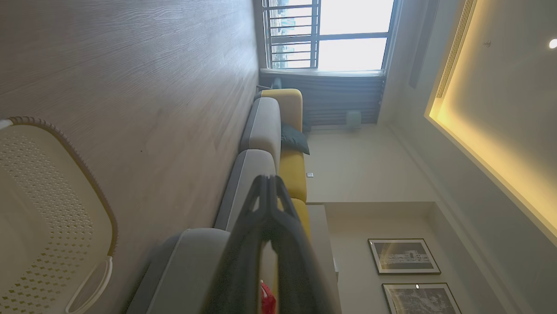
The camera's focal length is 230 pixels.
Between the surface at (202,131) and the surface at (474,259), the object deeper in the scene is the surface at (474,259).
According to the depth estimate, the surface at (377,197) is 284 centimeters from the camera.
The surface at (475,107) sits 284 centimeters from the camera.
